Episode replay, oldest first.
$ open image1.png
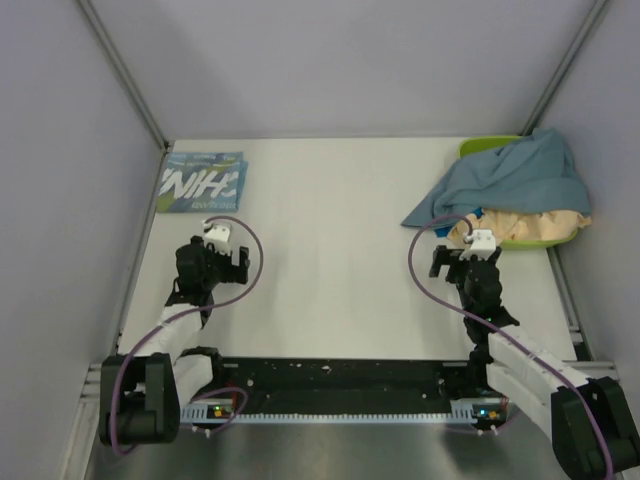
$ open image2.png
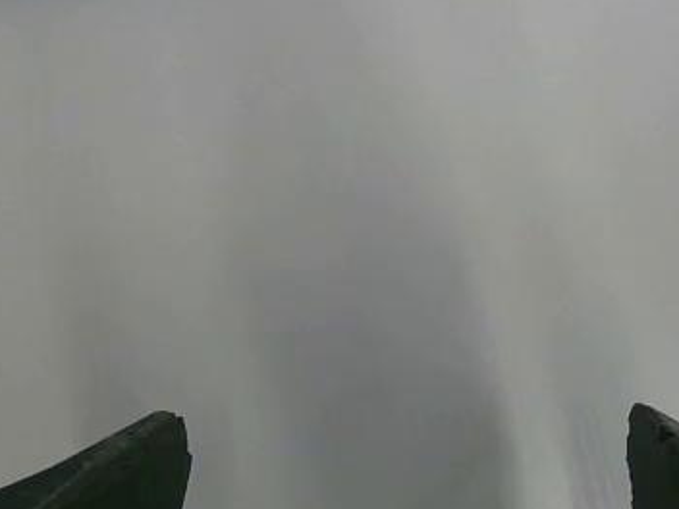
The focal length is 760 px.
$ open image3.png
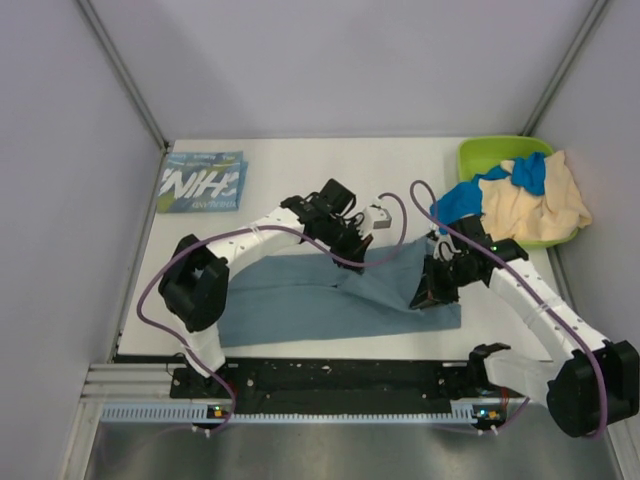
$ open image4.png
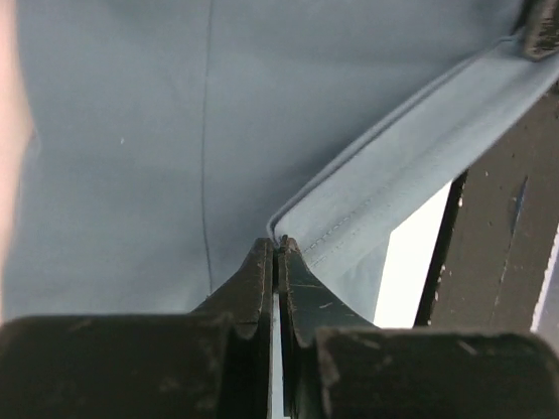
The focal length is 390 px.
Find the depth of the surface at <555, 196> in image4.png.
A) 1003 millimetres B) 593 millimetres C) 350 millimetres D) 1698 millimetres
C
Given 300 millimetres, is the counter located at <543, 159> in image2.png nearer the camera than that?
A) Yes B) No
A
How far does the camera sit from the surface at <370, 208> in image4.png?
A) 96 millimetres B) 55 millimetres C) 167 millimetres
C
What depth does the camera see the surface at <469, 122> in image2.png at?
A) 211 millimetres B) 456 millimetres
A
